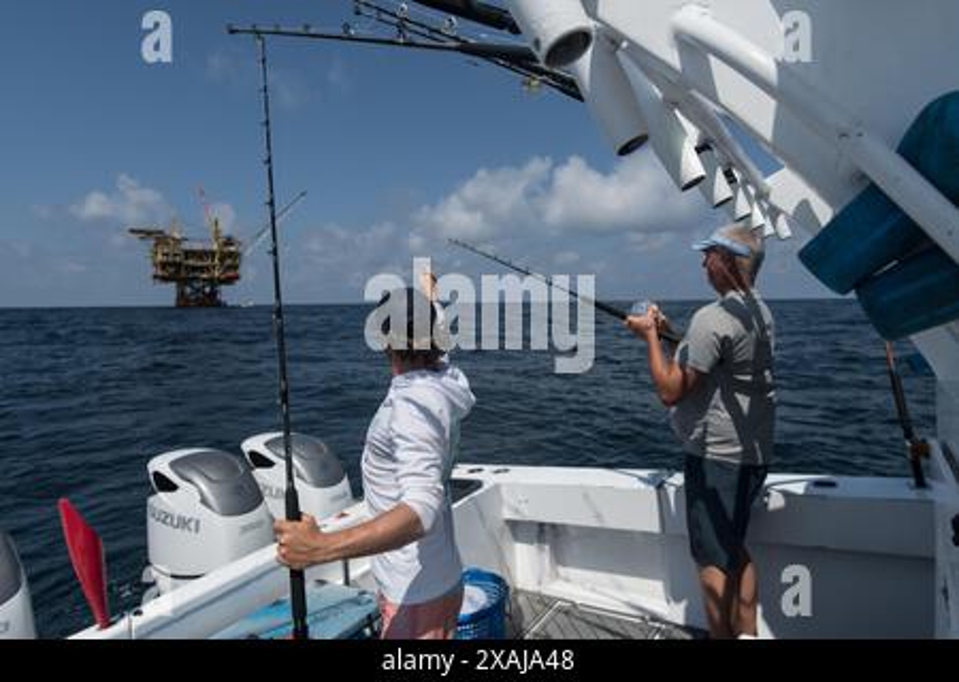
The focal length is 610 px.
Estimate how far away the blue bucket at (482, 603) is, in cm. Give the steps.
Endpoints: (480, 568), (480, 639)
Physical span ≈ 31.1 cm
Span in pixels = 639 − 568 = 71 px
Distance from the camera = focal length × physical span / span in pixels = 610 × 31.1 / 71 = 267.2 cm
